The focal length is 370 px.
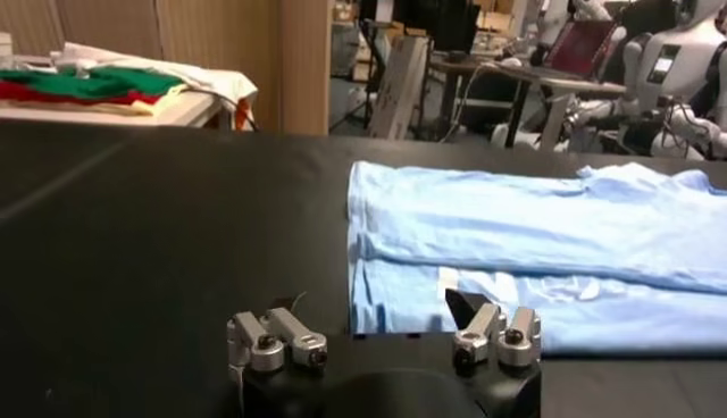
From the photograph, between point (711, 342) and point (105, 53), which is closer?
point (711, 342)

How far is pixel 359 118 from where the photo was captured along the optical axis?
376.8cm

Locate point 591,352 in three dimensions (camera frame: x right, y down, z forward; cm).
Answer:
(14.7, 9.2, 23.9)

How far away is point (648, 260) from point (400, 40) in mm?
2582

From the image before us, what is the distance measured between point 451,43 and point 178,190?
9.938 ft

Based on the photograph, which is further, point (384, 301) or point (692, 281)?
point (692, 281)

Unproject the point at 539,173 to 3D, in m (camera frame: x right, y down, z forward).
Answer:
(0.246, -0.052, 0.522)

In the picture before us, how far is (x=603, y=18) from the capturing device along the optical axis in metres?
2.340

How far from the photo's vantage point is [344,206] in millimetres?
389

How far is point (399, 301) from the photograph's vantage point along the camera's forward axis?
10.37 inches

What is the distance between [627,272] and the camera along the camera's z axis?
1.047ft

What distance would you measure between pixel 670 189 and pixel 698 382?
1.188ft

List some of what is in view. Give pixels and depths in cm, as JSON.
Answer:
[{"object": "shirt", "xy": [545, 251], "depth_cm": 34.1}]

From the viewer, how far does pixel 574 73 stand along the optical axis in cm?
165.2

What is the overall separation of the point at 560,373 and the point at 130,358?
0.826 ft

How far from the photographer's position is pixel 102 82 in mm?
607

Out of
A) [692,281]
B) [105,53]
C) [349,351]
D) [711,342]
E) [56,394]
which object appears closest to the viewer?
[349,351]

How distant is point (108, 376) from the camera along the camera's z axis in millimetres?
197
